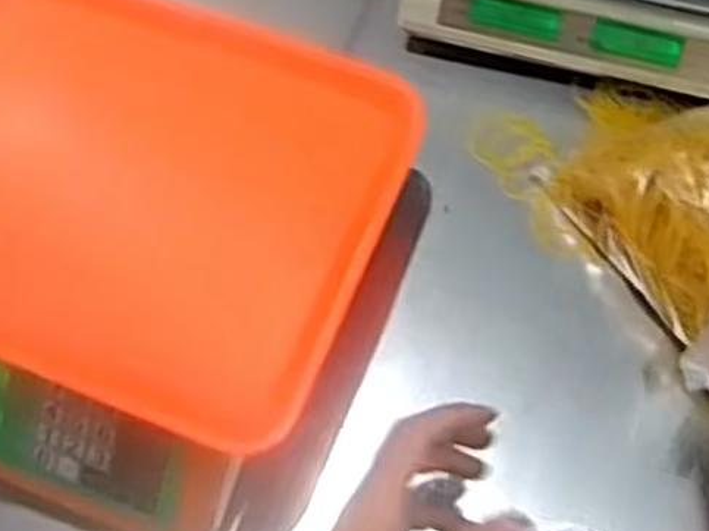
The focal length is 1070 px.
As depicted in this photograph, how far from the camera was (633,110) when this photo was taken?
757 mm

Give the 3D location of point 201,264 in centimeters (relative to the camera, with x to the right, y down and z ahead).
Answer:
(-8.7, -0.1, 61.4)

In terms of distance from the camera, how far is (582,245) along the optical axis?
730 millimetres

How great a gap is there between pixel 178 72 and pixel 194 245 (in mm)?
103

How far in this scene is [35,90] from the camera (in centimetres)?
61.6

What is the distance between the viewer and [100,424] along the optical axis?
0.608 metres

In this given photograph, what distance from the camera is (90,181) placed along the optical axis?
61.8 centimetres

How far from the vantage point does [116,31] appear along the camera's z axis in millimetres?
619

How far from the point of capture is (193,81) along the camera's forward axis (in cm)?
62.4

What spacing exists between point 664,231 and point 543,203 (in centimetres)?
10.1

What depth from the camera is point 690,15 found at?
26.87 inches

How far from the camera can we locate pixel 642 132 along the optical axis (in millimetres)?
673

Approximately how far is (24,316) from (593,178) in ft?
1.181

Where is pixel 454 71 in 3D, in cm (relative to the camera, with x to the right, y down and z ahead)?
(7.6, -14.9, 80.5)

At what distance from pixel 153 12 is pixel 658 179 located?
32.3 cm

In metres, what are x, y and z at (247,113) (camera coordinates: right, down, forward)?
(-0.062, -0.089, 0.620)

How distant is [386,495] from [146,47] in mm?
298

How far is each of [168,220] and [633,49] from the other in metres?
0.324
